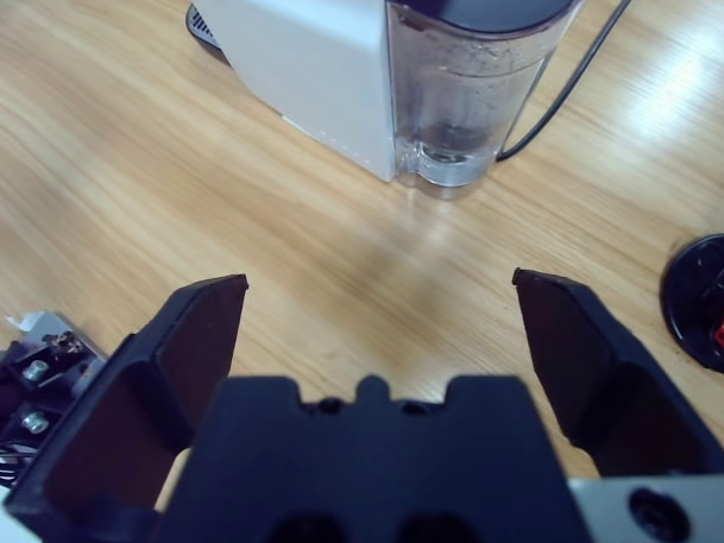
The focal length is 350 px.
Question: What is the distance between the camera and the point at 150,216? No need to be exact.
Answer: 337 millimetres

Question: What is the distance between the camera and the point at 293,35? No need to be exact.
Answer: 213 millimetres

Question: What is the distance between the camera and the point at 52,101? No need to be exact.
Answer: 383 millimetres

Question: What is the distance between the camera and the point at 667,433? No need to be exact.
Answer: 61 millimetres

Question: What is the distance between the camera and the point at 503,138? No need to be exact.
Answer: 241 millimetres

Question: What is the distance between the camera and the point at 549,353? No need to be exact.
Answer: 97 millimetres

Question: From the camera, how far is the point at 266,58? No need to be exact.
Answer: 262 millimetres

